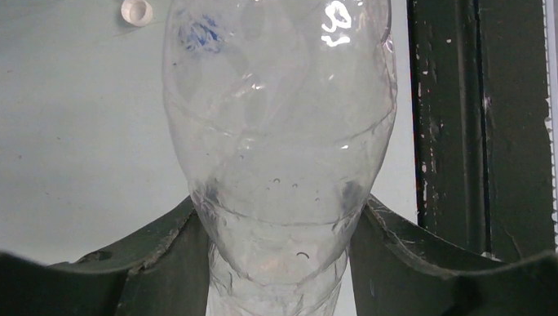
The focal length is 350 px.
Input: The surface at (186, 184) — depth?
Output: 39.1 centimetres
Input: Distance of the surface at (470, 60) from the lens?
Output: 33.4 centimetres
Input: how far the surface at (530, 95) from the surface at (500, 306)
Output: 35.6 centimetres
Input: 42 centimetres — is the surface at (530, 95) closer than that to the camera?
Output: yes
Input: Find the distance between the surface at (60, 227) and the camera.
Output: 41.9 centimetres
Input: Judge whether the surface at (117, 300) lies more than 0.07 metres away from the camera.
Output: no
